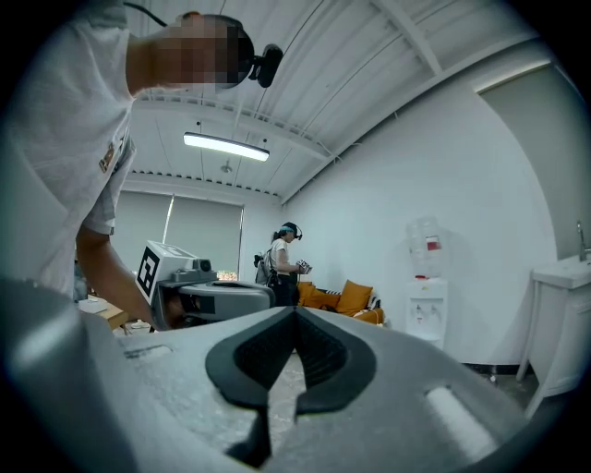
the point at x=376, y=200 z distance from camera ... 1.54 m
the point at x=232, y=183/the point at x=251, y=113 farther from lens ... the point at x=232, y=183
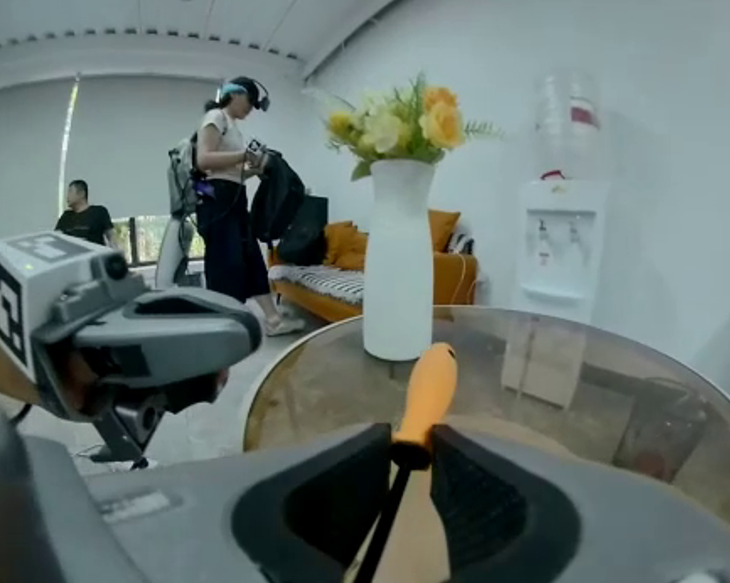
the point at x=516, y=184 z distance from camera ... 1.08 m
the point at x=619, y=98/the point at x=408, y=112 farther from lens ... the point at x=619, y=98
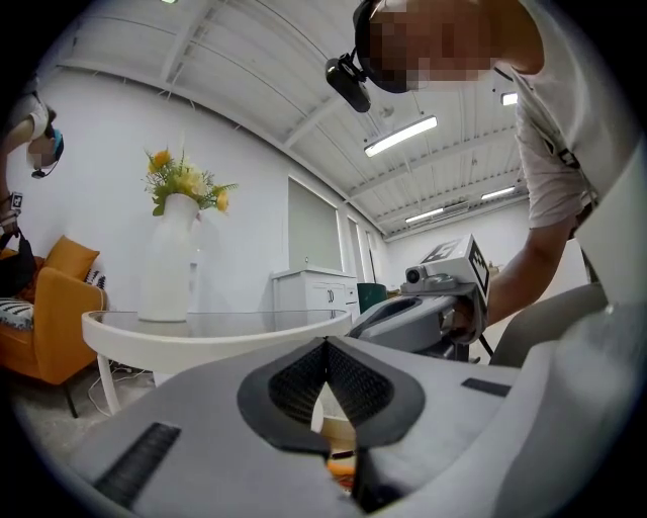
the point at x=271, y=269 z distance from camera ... 1.64 m
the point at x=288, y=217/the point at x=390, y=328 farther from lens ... the point at x=288, y=217
